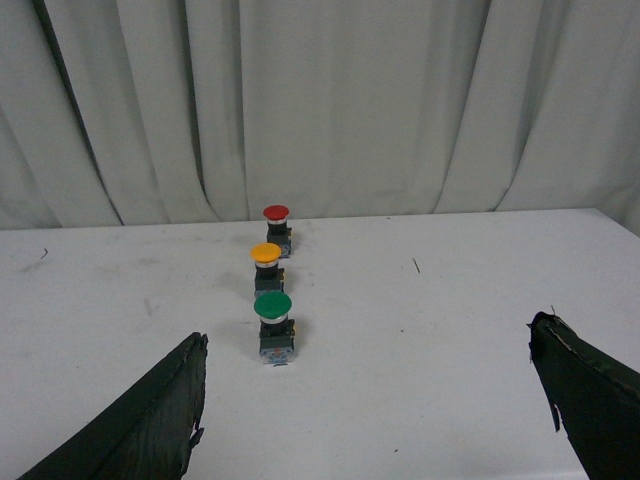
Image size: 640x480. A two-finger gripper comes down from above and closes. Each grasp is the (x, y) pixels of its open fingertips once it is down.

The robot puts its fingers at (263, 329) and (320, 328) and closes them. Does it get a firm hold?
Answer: No

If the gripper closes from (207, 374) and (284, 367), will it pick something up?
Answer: No

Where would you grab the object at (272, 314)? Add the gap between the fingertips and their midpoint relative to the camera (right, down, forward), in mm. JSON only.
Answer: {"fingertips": [[247, 326], [303, 323]], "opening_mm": 59, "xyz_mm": [-48, 84, 416]}

